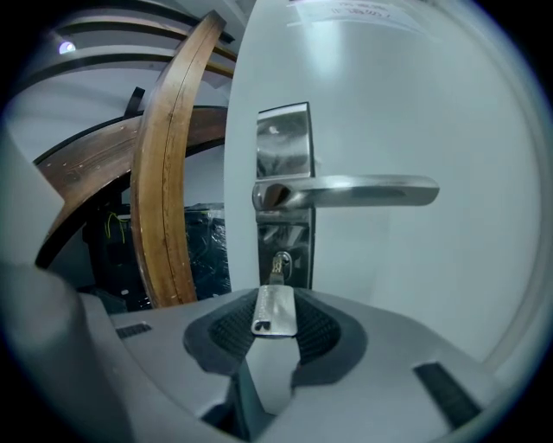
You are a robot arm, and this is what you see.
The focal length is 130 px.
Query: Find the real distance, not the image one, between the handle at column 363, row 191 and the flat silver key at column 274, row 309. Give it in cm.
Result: Roughly 9.8 cm.
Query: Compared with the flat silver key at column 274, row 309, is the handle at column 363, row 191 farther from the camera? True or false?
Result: False.
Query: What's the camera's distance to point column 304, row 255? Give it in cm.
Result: The depth is 14.0 cm.
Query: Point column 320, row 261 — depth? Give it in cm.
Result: About 14.0 cm from the camera.
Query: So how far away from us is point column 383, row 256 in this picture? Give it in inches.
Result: It's about 4.6 in away.
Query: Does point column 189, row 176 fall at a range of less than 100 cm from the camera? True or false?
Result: False.
